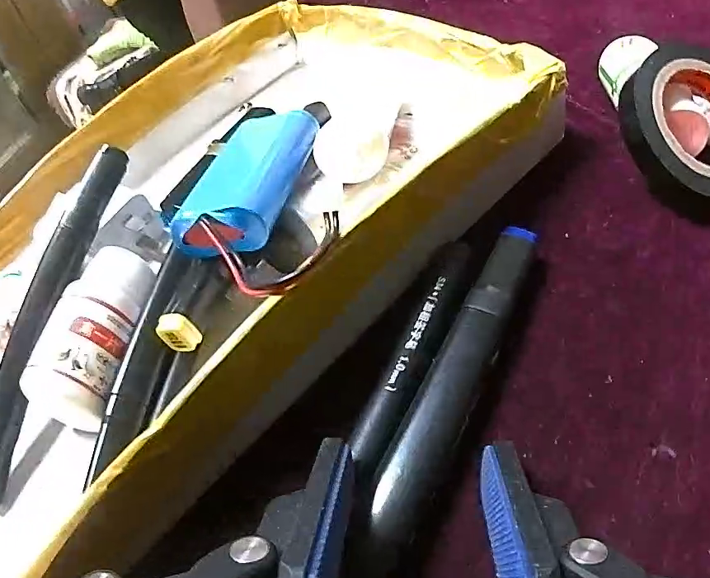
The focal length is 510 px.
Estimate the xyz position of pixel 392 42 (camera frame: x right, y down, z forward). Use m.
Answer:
(0.015, -0.119, 0.225)

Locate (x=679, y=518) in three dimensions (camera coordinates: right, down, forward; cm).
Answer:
(8.0, 5.6, 9.8)

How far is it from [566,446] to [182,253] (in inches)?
5.25

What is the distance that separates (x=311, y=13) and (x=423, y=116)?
0.110m

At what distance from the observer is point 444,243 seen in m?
0.161

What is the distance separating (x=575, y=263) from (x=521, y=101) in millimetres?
57

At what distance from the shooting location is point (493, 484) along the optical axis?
0.331ft

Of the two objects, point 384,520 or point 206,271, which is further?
point 206,271

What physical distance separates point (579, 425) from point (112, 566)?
13.5 centimetres

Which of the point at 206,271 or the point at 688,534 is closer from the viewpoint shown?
the point at 688,534

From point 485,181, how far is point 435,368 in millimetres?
67

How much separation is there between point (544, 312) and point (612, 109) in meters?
0.120

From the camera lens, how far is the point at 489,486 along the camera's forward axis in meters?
0.104

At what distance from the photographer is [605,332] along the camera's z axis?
0.451ft

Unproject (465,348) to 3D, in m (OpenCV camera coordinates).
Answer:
(0.030, 0.016, 0.135)

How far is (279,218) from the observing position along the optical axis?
173 millimetres

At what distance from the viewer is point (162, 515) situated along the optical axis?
0.123m

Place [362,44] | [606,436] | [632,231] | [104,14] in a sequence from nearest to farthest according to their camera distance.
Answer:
[606,436], [632,231], [362,44], [104,14]

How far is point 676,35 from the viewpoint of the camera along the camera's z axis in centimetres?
23.5

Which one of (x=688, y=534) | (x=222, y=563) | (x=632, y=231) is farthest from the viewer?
(x=632, y=231)

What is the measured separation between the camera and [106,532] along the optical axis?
0.109 metres

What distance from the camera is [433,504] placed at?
122mm

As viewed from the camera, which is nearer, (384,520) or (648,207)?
(384,520)
